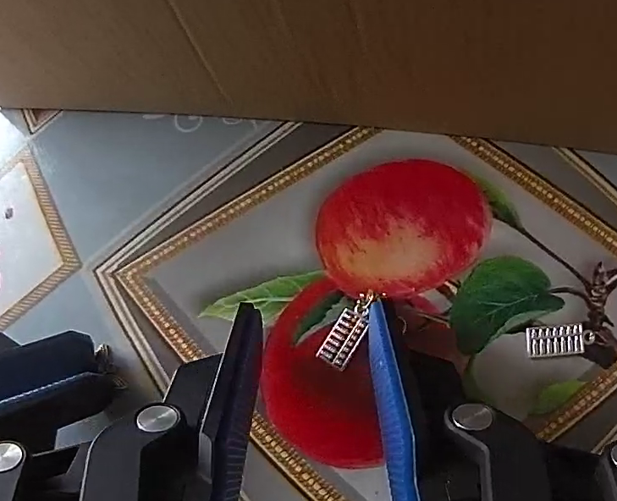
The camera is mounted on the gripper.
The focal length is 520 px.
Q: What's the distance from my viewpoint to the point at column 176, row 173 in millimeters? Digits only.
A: 176
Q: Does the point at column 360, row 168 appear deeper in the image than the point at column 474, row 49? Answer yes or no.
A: Yes.
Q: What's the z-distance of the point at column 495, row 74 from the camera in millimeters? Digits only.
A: 124
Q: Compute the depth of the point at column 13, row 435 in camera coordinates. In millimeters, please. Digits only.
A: 117
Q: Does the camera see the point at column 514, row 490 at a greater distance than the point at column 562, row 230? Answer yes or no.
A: No.
